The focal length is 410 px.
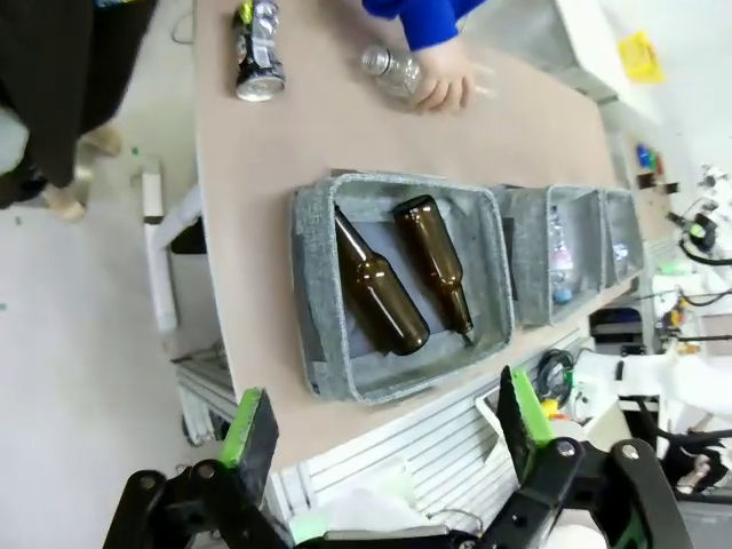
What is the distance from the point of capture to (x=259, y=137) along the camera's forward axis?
0.42 m

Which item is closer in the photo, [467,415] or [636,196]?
[467,415]

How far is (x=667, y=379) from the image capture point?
846mm

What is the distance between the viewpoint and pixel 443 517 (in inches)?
29.00

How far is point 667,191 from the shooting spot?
7.486ft

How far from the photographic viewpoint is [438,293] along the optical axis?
20.81 inches

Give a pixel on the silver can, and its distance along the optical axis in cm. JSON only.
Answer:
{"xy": [260, 52], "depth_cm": 37.2}

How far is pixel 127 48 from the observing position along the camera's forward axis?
1.266ft

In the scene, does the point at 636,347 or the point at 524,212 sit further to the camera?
the point at 636,347

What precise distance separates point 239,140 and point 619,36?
9.427 feet

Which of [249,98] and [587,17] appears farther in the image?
[587,17]

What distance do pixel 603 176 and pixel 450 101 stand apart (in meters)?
0.74

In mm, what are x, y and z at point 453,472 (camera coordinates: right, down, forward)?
(177, 389, 767)

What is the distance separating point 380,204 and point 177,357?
2.988ft

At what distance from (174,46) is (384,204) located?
3.925ft

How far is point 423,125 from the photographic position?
0.57 m

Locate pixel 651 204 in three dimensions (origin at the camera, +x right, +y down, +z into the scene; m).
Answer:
(1.629, -0.442, 1.944)

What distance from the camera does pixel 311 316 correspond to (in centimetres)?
40.8
